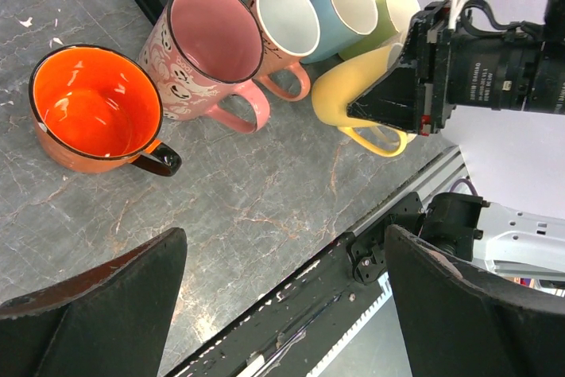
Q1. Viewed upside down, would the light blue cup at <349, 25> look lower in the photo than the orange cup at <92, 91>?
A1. yes

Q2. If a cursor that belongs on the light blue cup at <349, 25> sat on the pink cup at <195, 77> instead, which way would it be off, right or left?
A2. left

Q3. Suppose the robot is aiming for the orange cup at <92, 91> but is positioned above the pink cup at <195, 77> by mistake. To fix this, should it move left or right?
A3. left

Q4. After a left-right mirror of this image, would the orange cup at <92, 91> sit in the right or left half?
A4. right

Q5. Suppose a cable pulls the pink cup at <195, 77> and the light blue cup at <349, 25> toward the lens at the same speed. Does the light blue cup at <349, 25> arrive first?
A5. no

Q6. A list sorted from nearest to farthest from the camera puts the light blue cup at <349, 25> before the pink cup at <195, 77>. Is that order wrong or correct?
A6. wrong

